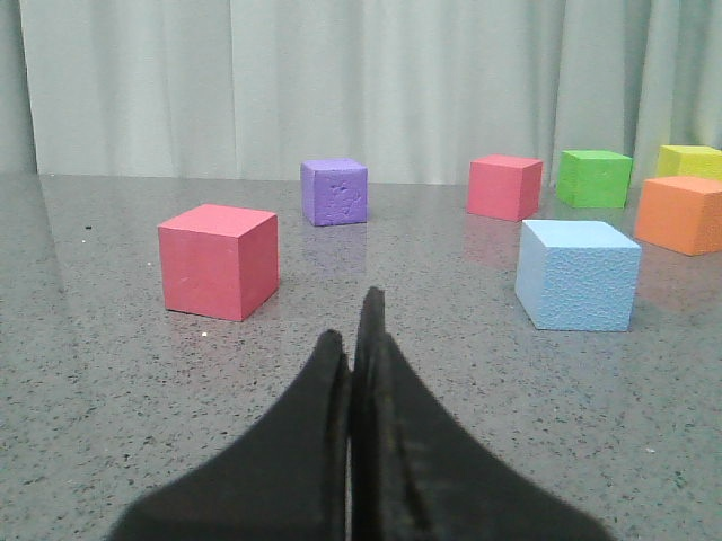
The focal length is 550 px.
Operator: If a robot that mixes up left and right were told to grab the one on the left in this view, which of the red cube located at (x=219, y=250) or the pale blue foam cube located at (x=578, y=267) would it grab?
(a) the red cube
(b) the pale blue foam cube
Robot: b
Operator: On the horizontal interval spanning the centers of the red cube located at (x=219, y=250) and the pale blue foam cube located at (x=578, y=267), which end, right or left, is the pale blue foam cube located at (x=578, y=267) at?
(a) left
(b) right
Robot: b
